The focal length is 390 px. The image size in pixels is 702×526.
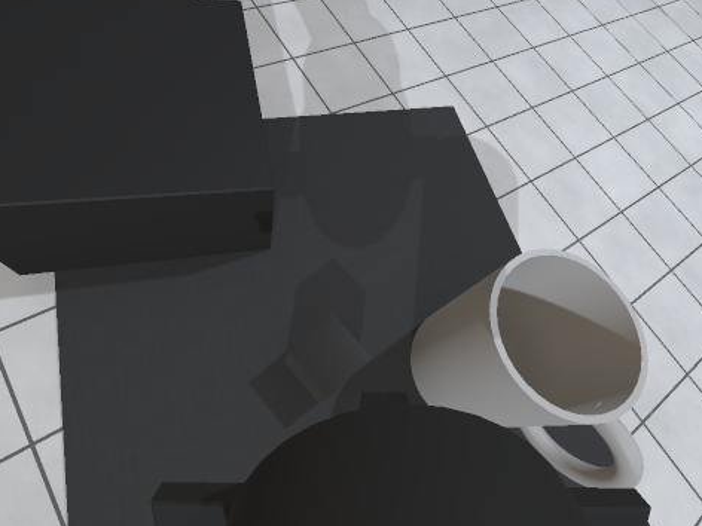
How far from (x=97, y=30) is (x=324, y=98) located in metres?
0.14

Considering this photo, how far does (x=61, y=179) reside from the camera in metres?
0.16

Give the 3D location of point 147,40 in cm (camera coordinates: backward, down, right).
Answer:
(-19.2, -10.7, -9.8)

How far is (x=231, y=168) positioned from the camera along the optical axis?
0.17 metres

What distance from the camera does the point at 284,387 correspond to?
0.667 feet

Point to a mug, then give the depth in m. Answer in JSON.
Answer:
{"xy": [551, 349], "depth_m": 0.208}

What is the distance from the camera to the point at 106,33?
0.619ft

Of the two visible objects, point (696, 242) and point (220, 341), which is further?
point (696, 242)

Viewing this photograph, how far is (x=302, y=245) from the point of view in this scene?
0.24m

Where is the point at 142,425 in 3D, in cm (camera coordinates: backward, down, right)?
(-18.3, 7.6, -9.8)

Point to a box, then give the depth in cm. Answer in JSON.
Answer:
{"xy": [115, 130], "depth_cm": 16.9}

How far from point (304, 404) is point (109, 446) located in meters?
0.09

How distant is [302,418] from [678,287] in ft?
0.96

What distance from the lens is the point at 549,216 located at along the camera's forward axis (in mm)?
294

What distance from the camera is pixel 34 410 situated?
0.18m

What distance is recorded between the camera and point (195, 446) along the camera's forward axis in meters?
0.18

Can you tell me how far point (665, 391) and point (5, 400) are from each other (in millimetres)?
371

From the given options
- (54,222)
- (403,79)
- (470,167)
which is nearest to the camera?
(54,222)

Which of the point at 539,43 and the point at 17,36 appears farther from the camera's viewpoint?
the point at 539,43
